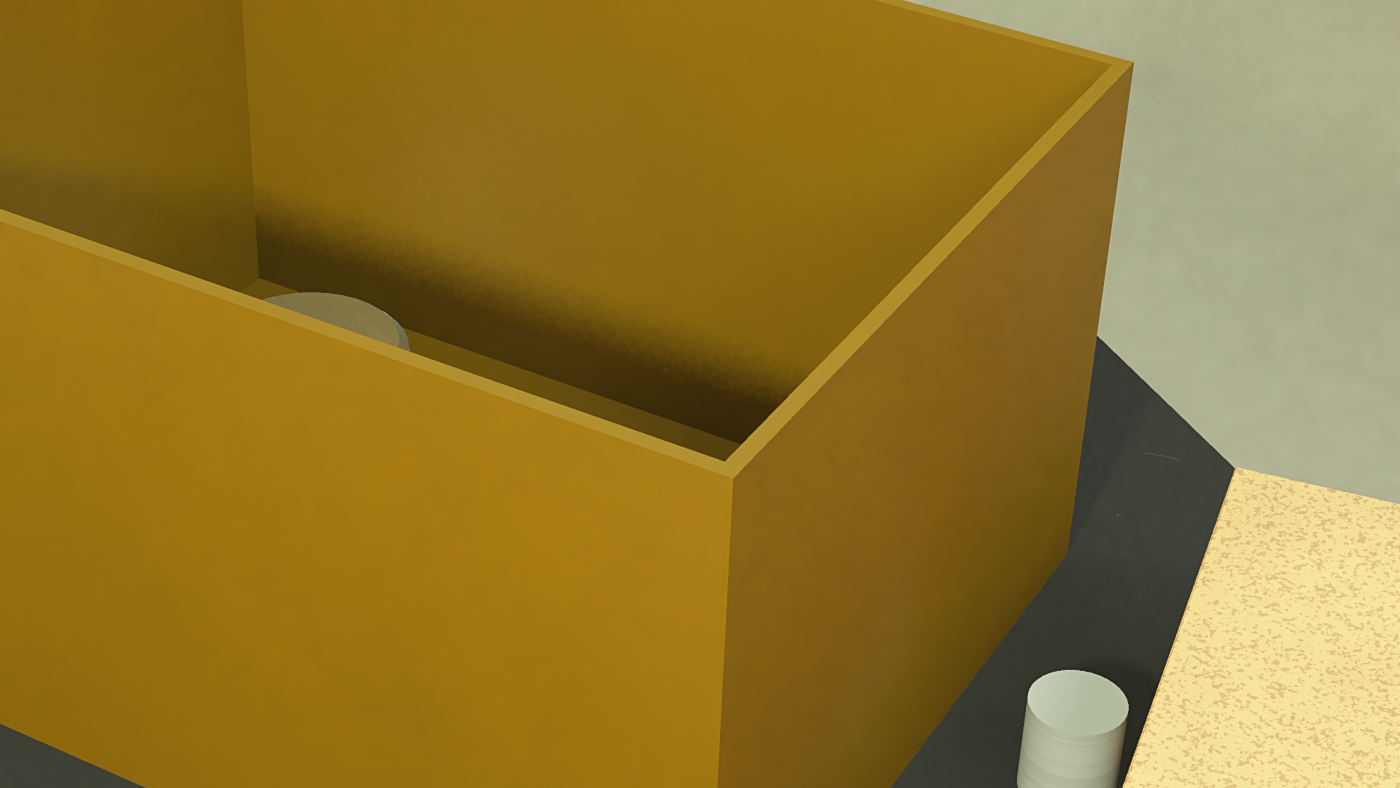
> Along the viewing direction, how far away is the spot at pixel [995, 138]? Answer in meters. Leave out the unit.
1.036
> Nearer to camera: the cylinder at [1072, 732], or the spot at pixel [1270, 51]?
cylinder at [1072, 732]
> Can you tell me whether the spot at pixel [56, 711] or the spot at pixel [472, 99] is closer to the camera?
spot at pixel [56, 711]
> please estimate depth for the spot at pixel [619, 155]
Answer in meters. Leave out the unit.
1.129
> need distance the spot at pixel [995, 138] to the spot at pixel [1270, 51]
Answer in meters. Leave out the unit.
2.585
